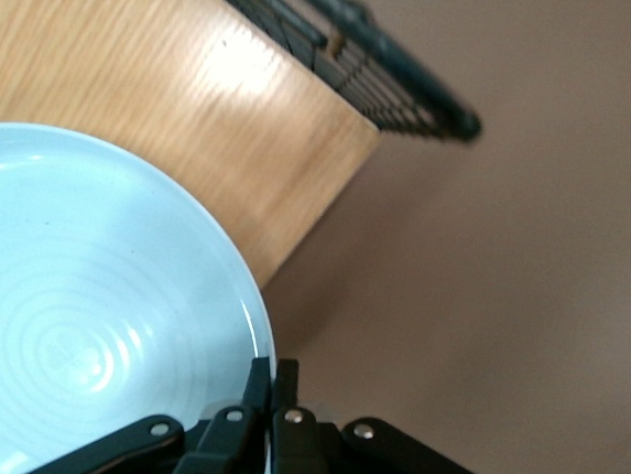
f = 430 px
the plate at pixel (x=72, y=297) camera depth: 16.7 cm
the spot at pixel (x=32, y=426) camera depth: 18.0 cm
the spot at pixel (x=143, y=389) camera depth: 17.7 cm
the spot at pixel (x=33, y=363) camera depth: 17.3 cm
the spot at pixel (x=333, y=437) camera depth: 11.7 cm
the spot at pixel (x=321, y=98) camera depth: 15.5 cm
